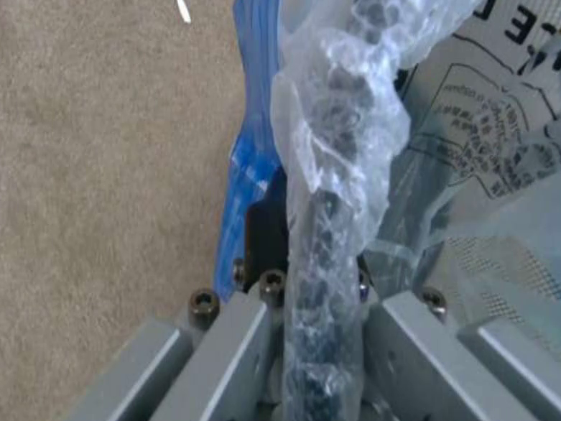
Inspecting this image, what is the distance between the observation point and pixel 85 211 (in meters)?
0.39

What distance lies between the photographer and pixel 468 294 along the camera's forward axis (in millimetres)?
270

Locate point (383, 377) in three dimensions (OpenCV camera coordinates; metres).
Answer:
(0.027, 0.033, 0.096)

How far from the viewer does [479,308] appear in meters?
0.26

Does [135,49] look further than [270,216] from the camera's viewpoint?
Yes

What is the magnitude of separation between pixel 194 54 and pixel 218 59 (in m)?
0.03

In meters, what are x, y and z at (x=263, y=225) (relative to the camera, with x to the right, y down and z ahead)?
(-0.007, 0.004, 0.130)

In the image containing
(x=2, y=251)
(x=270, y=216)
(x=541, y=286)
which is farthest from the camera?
(x=2, y=251)

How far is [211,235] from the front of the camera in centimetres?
42.8

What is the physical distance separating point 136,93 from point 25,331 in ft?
0.80

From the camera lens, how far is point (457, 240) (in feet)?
0.92

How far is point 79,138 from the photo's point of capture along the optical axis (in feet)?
1.25

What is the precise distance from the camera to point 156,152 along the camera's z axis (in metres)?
0.40

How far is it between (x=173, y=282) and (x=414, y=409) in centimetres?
38.0

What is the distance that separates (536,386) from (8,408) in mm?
507

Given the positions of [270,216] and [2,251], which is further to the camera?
[2,251]

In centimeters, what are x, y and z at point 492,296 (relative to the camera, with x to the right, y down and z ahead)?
(15.0, 4.5, 25.8)

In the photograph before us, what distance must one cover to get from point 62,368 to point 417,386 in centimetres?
44.5

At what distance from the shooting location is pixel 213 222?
1.402ft

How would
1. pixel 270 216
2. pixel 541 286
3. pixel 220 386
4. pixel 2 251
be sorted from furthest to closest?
pixel 2 251, pixel 541 286, pixel 270 216, pixel 220 386

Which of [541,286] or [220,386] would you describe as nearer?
[220,386]

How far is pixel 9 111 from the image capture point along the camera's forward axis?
1.185ft

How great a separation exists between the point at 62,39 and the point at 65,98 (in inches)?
1.91
